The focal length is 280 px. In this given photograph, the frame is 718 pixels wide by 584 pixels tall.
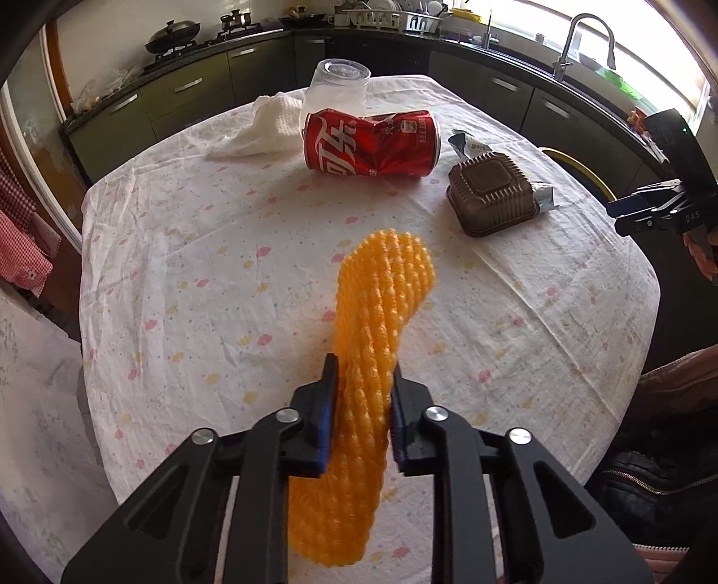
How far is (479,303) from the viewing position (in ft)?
0.561

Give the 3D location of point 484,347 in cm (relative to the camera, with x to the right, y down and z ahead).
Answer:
(7.8, 3.1, 15.5)

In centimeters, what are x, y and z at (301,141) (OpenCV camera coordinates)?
(-5.7, -16.1, 25.0)

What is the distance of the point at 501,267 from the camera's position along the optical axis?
0.612 feet

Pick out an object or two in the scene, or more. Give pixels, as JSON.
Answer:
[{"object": "orange foam net", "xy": [375, 342]}]

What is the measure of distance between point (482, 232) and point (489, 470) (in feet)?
0.566

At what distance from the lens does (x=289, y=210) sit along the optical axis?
210 mm

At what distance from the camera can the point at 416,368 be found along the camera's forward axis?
14.8 centimetres

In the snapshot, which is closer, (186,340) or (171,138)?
(186,340)

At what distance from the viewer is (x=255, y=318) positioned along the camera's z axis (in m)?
0.161

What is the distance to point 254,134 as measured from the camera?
256 millimetres

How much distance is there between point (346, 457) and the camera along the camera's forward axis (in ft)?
0.268

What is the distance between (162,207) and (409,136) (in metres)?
0.241

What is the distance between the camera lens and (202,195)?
0.223 meters

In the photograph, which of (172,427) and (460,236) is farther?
(460,236)

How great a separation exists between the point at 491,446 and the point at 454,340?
9.1 centimetres

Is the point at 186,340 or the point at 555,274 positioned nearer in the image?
the point at 186,340

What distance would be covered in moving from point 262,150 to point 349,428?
0.905 feet
